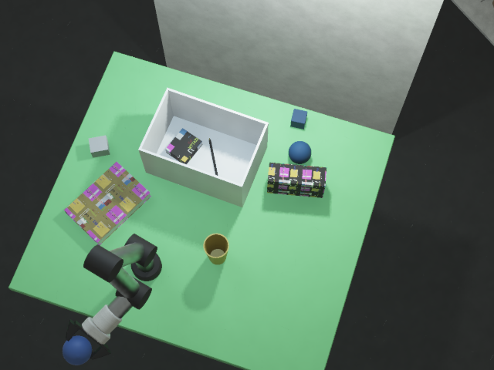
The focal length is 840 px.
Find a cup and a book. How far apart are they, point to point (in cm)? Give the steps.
Cup: pixel (216, 248), depth ≈ 233.6 cm
Book: pixel (107, 203), depth ≈ 236.1 cm
Difference across the image ≈ 33.2 cm
Depth difference = 236.1 − 233.6 = 2.5 cm
Distance = √(difference across the image² + depth difference²) = √(33.2² + 2.5²) = 33.3 cm
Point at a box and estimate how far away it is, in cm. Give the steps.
Pixel: (184, 146)
Edge pixels: (173, 138), (194, 154)
Size in pixels = √((194 − 173)² + (154 − 138)²) = 26 px
Real size ≈ 7.8 cm
Depth = focal length × real size ÷ size in pixels = 840 × 7.8 ÷ 26 = 252.0 cm
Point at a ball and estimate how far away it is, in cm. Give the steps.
Pixel: (299, 152)
Edge pixels: (289, 152), (311, 152)
Size in pixels = 311 − 289 = 22 px
Real size ≈ 6.3 cm
Depth = focal length × real size ÷ size in pixels = 840 × 6.3 ÷ 22 = 240.5 cm
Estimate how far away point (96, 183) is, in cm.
238.1
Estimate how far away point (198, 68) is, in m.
3.21
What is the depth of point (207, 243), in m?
2.26
